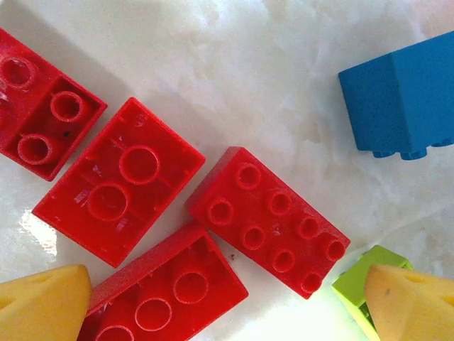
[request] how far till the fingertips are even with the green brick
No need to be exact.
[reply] 25 mm
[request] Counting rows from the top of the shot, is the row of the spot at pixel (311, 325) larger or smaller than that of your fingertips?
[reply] Larger
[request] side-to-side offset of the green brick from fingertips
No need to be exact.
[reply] Right: 57 mm
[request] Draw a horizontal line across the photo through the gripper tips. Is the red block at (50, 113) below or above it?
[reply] Above
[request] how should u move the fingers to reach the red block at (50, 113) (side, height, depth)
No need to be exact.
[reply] Left: 57 mm, up: 51 mm and forward: 20 mm
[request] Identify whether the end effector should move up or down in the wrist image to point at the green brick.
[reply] Down
